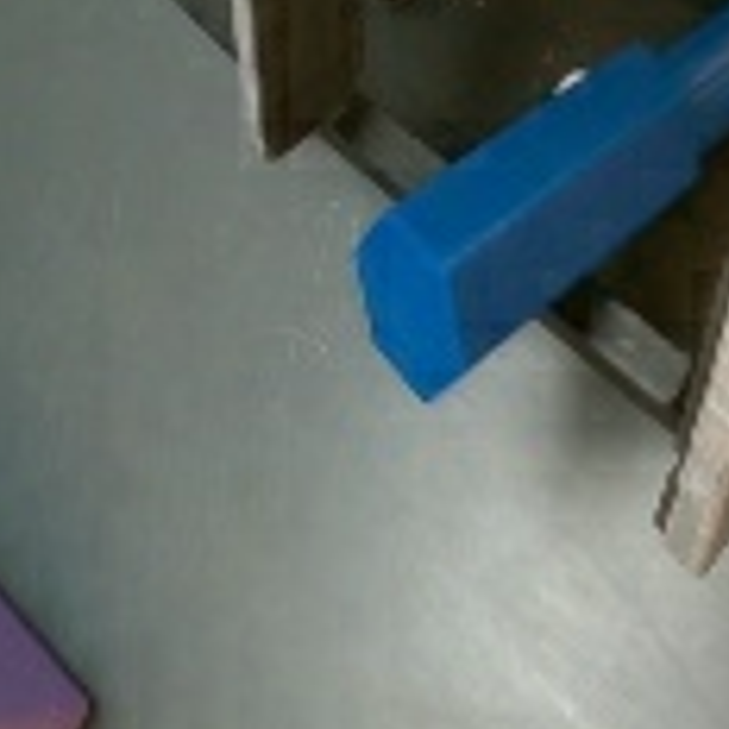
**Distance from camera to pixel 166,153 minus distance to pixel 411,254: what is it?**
4.9 in

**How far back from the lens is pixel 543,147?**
5.7 in

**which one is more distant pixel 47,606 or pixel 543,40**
pixel 47,606

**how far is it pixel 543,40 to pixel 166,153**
3.9 in

